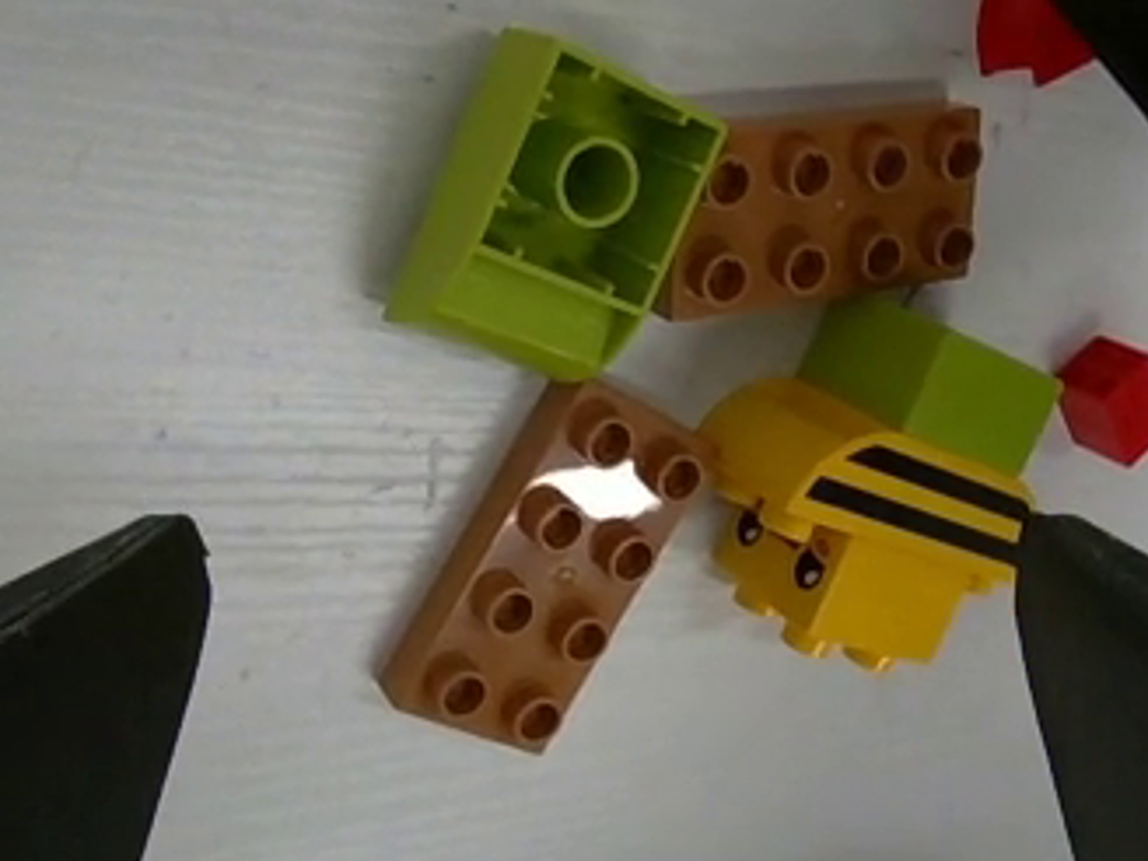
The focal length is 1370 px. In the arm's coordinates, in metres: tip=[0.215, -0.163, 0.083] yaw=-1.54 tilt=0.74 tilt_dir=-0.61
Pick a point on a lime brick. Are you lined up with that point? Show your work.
Lime brick: pixel (554, 197)
Spot straight below the gripper: (380, 370)
Offset right in the picture ≈ 0.021 m
Offset up in the picture ≈ 0.028 m
Picture right, in the arm's axes = (cos(yaw), sin(yaw)) = (cos(-1.54), sin(-1.54)) = (0.031, -1.000)
Picture up, in the arm's axes = (-sin(yaw), cos(yaw)) = (1.000, 0.031)
Move = offset right × picture right + offset up × picture up = 0.021 × (0.031, -1.000) + 0.028 × (1.000, 0.031) = (0.029, -0.020) m
Target = tip + move = (0.215, -0.163) + (0.029, -0.020) = (0.244, -0.183) m
Distance to move = √(0.029² + (-0.020)²) = 0.035 m
Lined up (within 0.02 m)? 0.035 ≥ 0.02, so no
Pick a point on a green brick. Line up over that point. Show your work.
Green brick: pixel (925, 372)
Spot straight below the gripper: (380, 370)
Offset right in the picture ≈ 0.085 m
Offset up in the picture ≈ -0.006 m
Picture right, in the arm's axes = (cos(yaw), sin(yaw)) = (cos(-1.54), sin(-1.54)) = (0.031, -1.000)
Picture up, in the arm's axes = (-sin(yaw), cos(yaw)) = (1.000, 0.031)
Move = offset right × picture right + offset up × picture up = 0.085 × (0.031, -1.000) + (-0.006) × (1.000, 0.031) = (-0.003, -0.085) m
Target = tip + move = (0.215, -0.163) + (-0.003, -0.085) = (0.212, -0.248) m
Distance to move = √((-0.003)² + (-0.085)²) = 0.085 m
Already lined up (within 0.02 m)? 0.085 ≥ 0.02, so no
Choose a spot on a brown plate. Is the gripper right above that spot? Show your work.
Brown plate: pixel (841, 204)
Spot straight below the gripper: (380, 370)
Offset right in the picture ≈ 0.080 m
Offset up in the picture ≈ 0.021 m
Picture right, in the arm's axes = (cos(yaw), sin(yaw)) = (cos(-1.54), sin(-1.54)) = (0.031, -1.000)
Picture up, in the arm's axes = (-sin(yaw), cos(yaw)) = (1.000, 0.031)
Move = offset right × picture right + offset up × picture up = 0.080 × (0.031, -1.000) + 0.021 × (1.000, 0.031) = (0.023, -0.079) m
Target = tip + move = (0.215, -0.163) + (0.023, -0.079) = (0.238, -0.242) m
Distance to move = √(0.023² + (-0.079)²) = 0.082 m
Lined up (within 0.02 m)? 0.082 ≥ 0.02, so no
